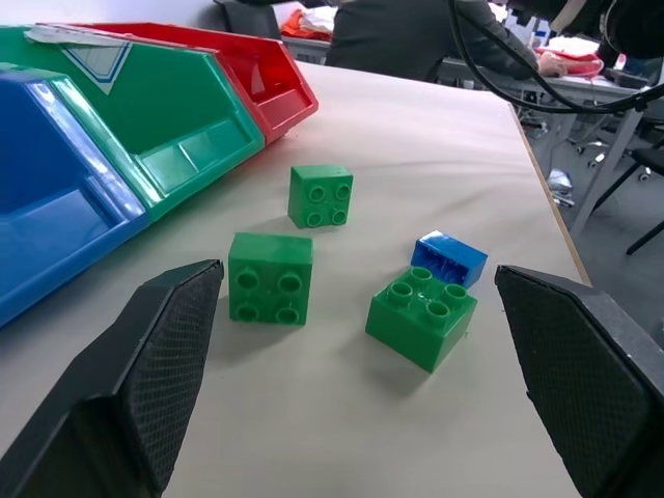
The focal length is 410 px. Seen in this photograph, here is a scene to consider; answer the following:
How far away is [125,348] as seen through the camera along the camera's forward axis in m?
0.063

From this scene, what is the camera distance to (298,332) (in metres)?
0.168

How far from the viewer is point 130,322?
6.8 centimetres

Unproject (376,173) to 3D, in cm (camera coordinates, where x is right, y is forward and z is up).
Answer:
(3.5, 32.4, 6.1)

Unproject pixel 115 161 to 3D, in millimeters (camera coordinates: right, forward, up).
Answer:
(-89, 167, 37)

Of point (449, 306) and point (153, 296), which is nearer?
point (153, 296)

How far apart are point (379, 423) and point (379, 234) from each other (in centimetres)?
12.8

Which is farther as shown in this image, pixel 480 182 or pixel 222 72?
pixel 480 182

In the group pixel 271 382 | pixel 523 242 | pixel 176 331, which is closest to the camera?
pixel 176 331

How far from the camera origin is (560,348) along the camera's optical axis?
7.6cm

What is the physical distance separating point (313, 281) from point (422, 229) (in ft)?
0.298

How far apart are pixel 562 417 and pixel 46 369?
154mm

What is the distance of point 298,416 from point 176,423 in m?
0.069

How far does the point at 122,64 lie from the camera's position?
0.882 feet

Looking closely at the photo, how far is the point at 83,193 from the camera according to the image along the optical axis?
0.153m

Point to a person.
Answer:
[394, 31]

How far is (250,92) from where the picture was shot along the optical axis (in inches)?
11.88

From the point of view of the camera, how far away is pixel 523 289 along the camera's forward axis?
9.1cm
